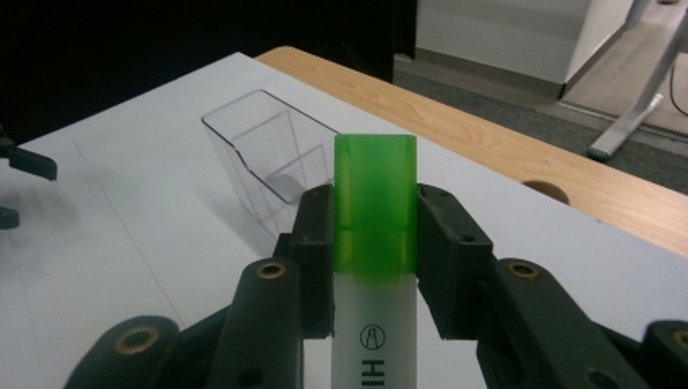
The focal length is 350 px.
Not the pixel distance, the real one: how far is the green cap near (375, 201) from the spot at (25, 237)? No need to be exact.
43 cm
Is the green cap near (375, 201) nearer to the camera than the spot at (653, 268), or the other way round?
the green cap near (375, 201)
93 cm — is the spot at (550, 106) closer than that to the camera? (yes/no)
no
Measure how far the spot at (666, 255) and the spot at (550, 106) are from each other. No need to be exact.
146 cm
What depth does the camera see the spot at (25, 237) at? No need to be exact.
36 cm
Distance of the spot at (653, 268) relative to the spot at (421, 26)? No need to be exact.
182 cm
